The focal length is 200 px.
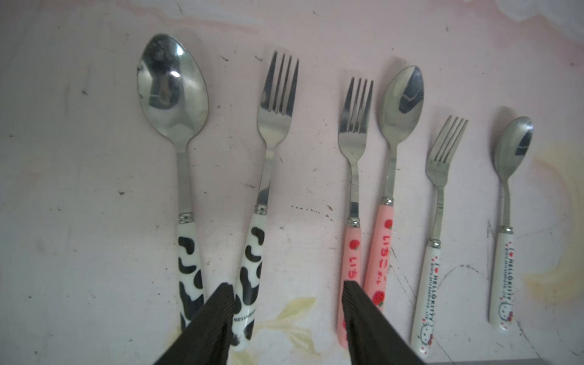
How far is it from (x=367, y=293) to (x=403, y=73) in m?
0.156

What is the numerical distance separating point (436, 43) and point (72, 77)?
265 millimetres

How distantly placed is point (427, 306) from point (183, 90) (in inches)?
8.97

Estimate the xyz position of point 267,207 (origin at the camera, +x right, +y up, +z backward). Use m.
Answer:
(-0.014, -0.018, -0.138)

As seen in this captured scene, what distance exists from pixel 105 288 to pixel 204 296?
5.7 centimetres

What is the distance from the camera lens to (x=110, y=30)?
123 millimetres

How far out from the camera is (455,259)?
0.180 metres

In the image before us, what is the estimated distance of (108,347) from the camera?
12.3 centimetres

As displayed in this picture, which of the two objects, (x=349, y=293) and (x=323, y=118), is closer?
(x=349, y=293)

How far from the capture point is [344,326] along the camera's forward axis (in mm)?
149

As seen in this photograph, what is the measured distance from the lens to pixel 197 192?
134 mm

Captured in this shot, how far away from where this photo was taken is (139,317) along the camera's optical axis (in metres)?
0.127

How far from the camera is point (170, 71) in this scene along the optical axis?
0.384ft

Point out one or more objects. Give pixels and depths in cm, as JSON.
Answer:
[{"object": "pink strawberry fork", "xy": [353, 132], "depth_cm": 15.8}, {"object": "cow-patterned spoon", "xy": [173, 92], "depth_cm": 12.1}, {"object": "white fork", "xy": [442, 158], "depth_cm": 17.6}, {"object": "matching fork", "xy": [275, 126], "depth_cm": 14.5}]

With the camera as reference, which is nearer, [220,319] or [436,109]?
[220,319]

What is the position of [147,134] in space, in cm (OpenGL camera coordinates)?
(-8.8, 2.5, -12.8)

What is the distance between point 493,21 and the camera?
0.189 metres

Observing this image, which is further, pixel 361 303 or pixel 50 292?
pixel 50 292
